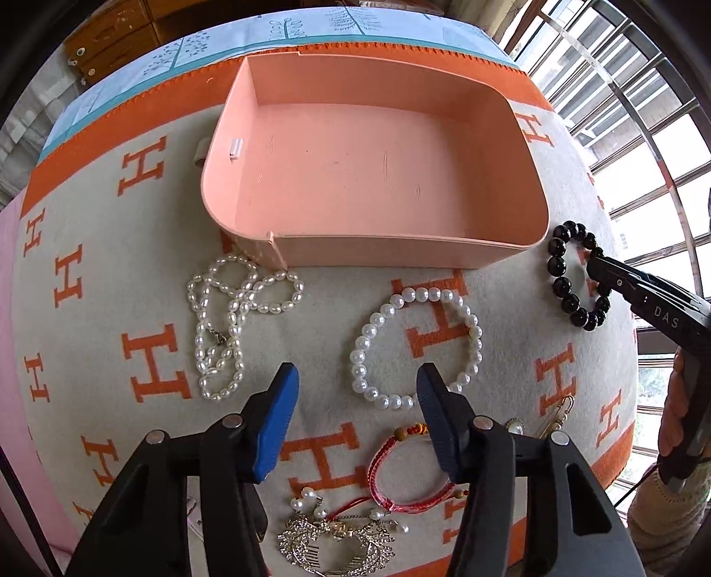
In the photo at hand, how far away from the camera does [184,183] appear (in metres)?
0.13

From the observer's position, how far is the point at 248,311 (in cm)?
12.8

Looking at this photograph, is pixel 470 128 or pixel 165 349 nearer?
pixel 165 349

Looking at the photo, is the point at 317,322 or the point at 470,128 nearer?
the point at 317,322

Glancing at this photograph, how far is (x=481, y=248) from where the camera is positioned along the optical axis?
0.332 ft

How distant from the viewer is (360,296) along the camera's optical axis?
0.14 meters

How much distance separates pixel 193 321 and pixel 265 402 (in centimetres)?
6.8

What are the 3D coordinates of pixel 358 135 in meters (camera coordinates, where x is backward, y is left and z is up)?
(-0.146, -0.003, 0.102)

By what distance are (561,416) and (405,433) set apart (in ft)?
0.40

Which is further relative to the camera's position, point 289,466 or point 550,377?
point 550,377

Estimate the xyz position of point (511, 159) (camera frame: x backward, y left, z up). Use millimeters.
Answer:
(-121, -89, 80)

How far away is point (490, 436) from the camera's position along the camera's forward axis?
0.07m

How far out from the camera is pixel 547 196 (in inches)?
6.39

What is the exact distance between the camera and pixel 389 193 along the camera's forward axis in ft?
0.47

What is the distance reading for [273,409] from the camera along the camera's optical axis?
8.5cm

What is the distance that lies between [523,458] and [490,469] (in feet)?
0.06

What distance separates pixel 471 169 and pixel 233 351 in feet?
0.58
